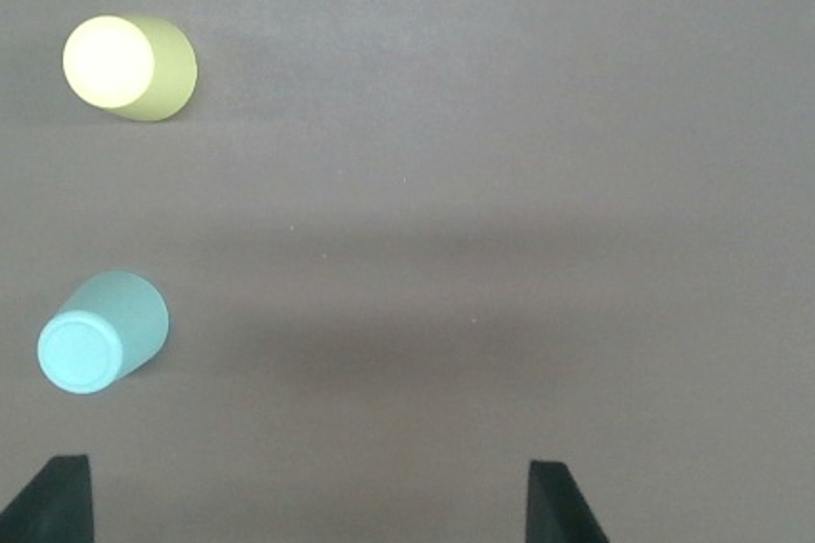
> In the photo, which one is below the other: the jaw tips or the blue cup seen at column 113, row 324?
the jaw tips
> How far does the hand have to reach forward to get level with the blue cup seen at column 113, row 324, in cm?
~32 centimetres
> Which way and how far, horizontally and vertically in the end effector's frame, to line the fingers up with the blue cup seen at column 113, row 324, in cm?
left by 15 centimetres and down by 5 centimetres
